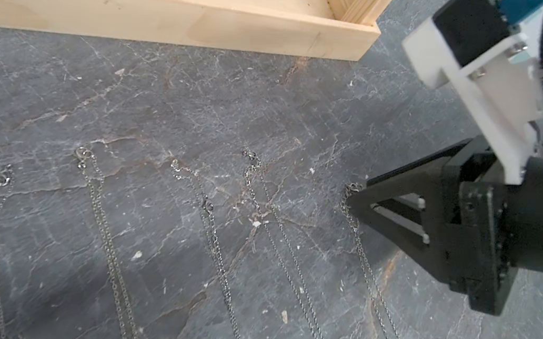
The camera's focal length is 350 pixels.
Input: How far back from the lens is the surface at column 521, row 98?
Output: 16.5 cm.
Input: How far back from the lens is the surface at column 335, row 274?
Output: 23.5 cm.
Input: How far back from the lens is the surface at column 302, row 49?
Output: 31.2 cm.
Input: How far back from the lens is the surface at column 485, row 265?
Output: 16.2 cm.
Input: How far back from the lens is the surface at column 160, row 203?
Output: 20.6 cm.
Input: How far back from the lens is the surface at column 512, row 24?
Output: 15.8 cm.
